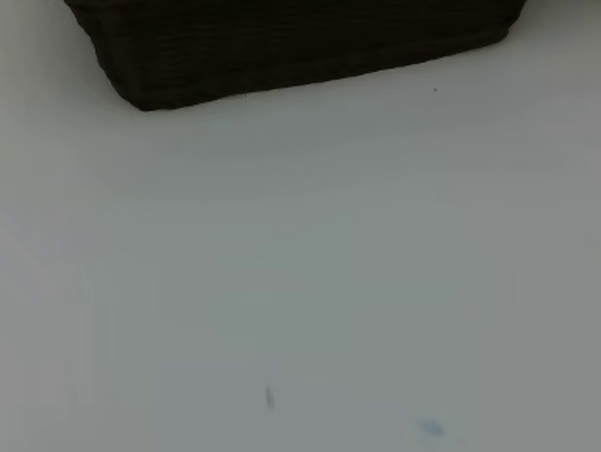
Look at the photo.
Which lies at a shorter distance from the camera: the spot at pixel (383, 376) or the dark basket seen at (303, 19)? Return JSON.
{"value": "spot at pixel (383, 376)"}

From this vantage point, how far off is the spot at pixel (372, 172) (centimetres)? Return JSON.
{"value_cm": 48.2}

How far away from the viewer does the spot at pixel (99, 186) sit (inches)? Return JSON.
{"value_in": 18.7}

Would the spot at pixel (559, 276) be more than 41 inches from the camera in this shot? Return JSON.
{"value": false}

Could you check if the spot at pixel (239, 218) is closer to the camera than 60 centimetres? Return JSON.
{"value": true}

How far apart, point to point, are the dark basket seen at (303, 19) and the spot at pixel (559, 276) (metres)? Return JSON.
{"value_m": 0.179}

